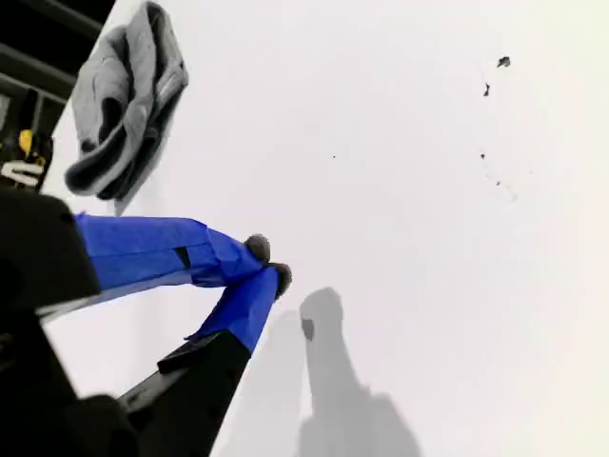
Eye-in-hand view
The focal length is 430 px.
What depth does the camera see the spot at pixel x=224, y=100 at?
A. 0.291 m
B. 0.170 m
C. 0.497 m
A
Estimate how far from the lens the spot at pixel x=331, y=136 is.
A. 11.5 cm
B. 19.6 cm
B
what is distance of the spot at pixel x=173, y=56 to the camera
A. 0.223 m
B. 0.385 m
B
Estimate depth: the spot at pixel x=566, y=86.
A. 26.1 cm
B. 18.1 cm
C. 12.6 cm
C
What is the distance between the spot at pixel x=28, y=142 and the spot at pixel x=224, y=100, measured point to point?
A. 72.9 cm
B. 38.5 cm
A
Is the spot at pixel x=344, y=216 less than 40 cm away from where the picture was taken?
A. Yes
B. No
A
